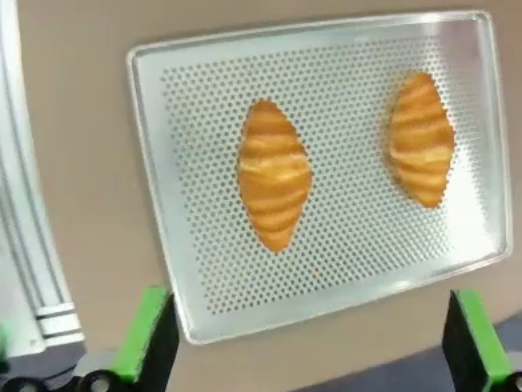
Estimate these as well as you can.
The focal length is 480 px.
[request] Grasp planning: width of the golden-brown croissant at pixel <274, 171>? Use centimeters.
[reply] 6.9 centimetres
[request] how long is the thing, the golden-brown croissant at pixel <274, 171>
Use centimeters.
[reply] I make the golden-brown croissant at pixel <274, 171> about 14.4 centimetres.
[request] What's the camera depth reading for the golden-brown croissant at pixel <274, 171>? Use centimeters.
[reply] Looks like 44.2 centimetres.
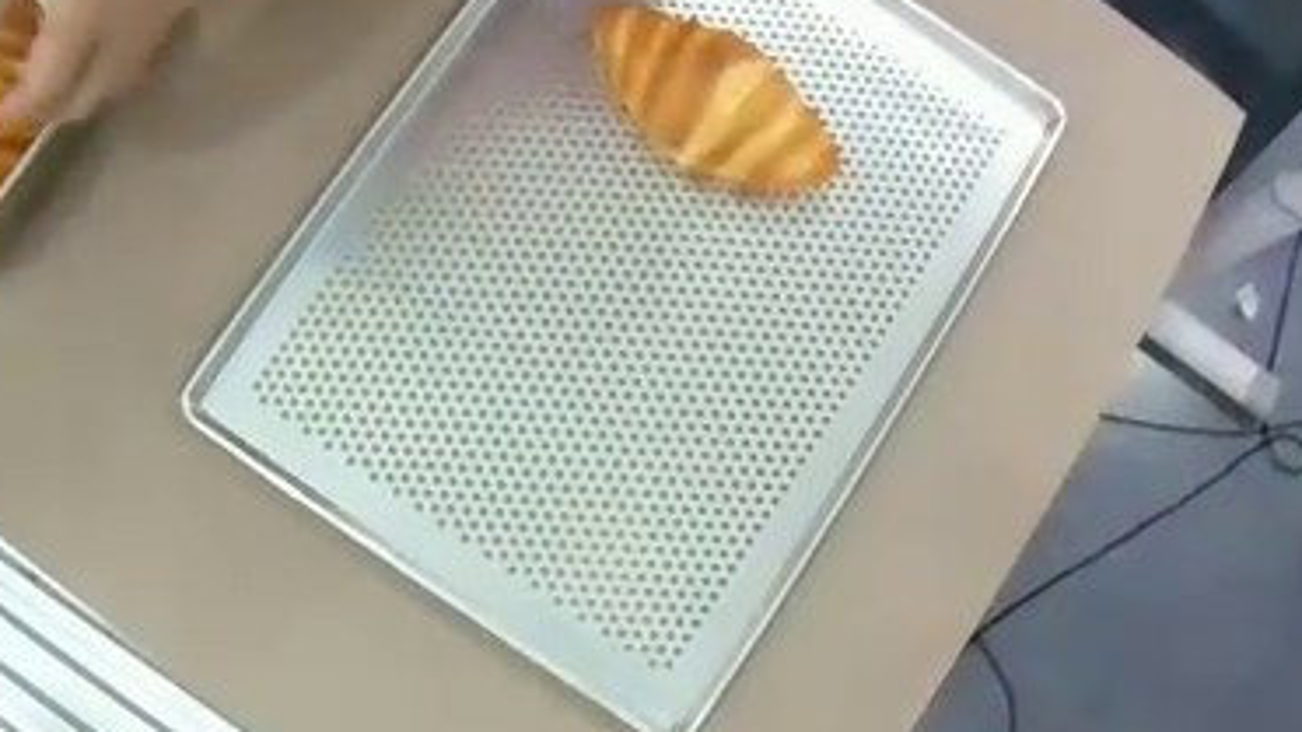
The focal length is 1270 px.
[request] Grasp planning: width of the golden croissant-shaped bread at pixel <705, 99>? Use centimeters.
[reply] 7.1 centimetres
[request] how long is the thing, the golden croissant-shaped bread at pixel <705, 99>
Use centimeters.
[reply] I make the golden croissant-shaped bread at pixel <705, 99> about 14.3 centimetres.
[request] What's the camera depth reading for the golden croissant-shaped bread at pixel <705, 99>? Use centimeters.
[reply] Looks like 60.9 centimetres.
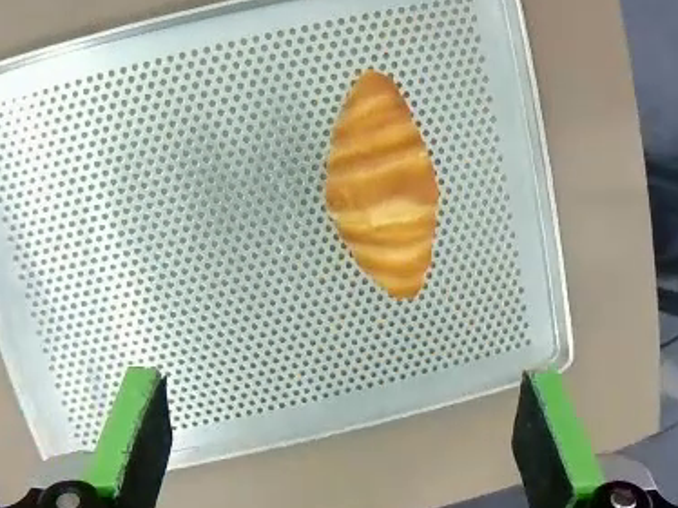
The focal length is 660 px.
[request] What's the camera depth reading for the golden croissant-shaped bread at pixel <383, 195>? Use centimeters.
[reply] Looks like 39.1 centimetres.
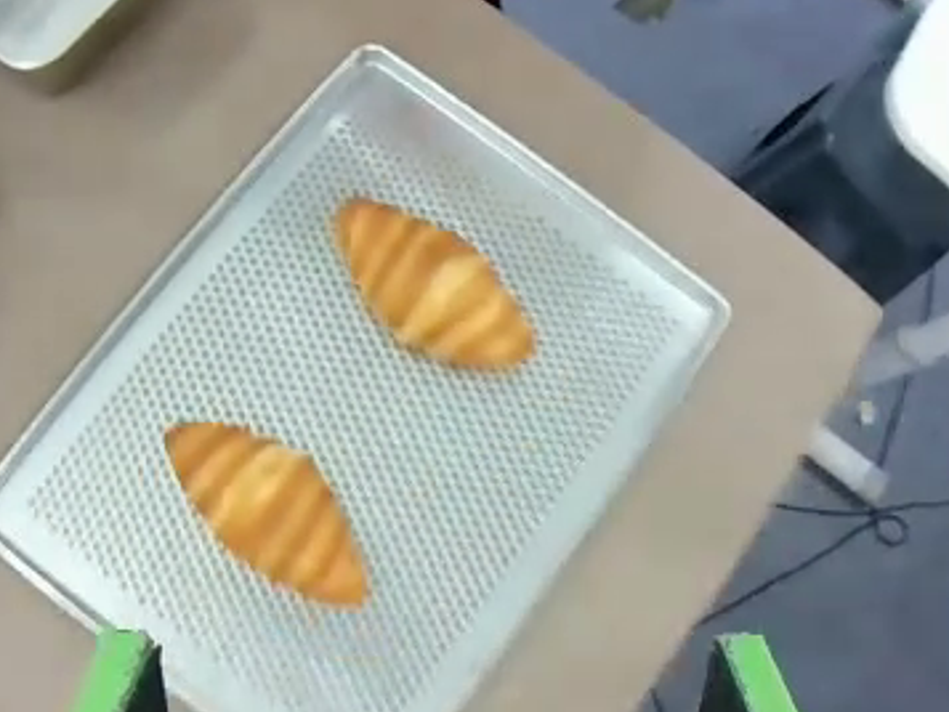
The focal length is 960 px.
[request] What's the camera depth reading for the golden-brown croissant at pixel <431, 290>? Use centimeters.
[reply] Looks like 55.7 centimetres.
